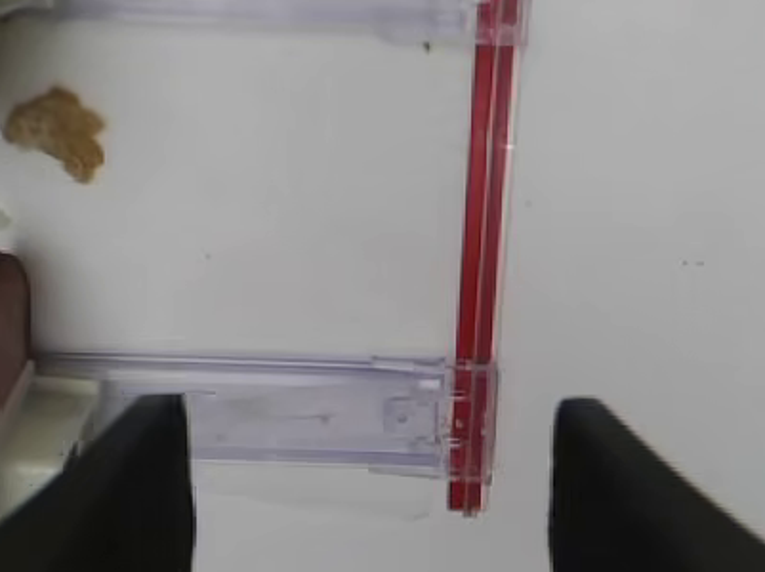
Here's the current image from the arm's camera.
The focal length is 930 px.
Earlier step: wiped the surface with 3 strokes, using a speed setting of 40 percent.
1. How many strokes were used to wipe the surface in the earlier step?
The surface was wiped with 3 strokes.
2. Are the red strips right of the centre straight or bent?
They are straight.
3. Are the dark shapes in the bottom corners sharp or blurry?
Blurry, out of focus.
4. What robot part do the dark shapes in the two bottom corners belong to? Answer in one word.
Gripper
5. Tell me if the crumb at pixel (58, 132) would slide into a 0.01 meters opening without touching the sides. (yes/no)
No.
